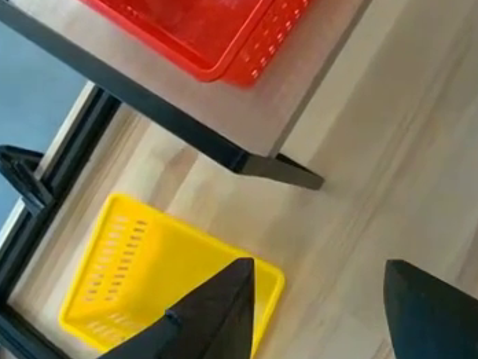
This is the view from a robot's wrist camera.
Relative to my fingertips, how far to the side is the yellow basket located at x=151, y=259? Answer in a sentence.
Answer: The TCP must translate sideways to align with the yellow basket located at x=151, y=259, by 13.1 centimetres left.
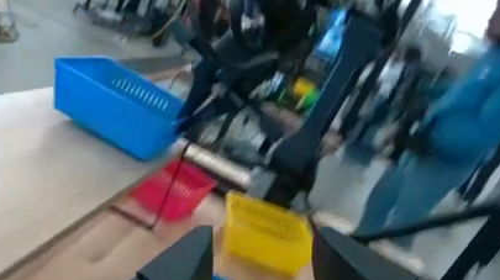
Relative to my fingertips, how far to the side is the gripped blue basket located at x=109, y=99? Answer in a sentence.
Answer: The TCP must translate sideways to align with the gripped blue basket located at x=109, y=99, by 14.4 centimetres left.
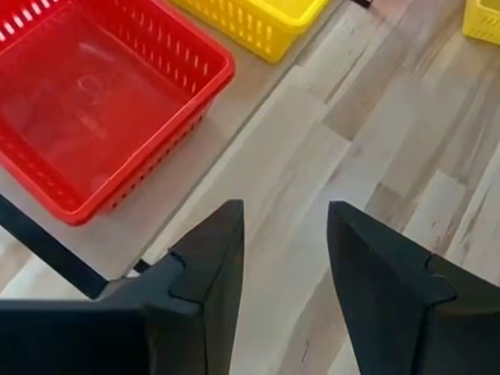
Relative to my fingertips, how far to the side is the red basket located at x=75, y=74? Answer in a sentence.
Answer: The TCP must translate sideways to align with the red basket located at x=75, y=74, by 12.8 centimetres left.
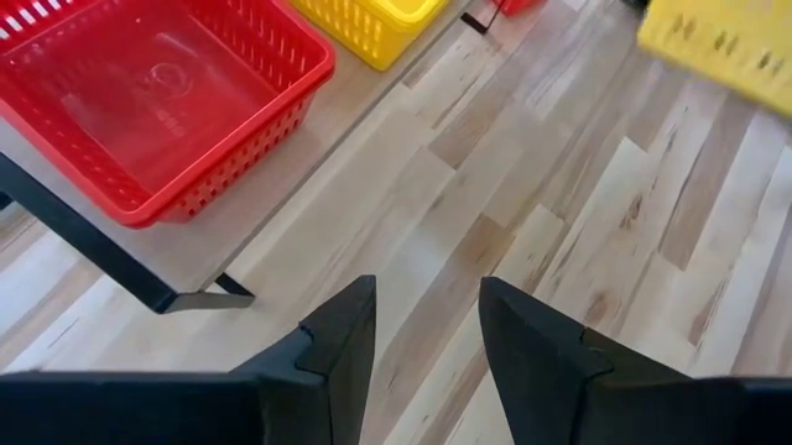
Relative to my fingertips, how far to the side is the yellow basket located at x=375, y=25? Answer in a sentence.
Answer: The TCP must translate sideways to align with the yellow basket located at x=375, y=25, by 2.4 centimetres left.
